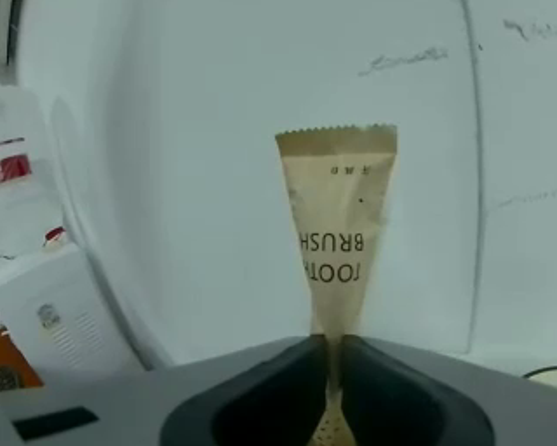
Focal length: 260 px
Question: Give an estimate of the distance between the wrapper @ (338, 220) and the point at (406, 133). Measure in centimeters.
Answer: Roughly 6.6 cm in a straight line.

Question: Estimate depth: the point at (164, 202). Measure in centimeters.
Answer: Roughly 31.7 cm from the viewpoint.

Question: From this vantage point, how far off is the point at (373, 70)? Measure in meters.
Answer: 0.122 m, roughly.

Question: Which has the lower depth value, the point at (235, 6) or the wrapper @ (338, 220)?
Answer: The closer one is the wrapper @ (338, 220).

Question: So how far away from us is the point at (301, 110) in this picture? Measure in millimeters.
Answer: 158 mm, roughly.

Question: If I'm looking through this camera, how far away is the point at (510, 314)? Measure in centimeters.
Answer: About 11.4 cm from the camera.

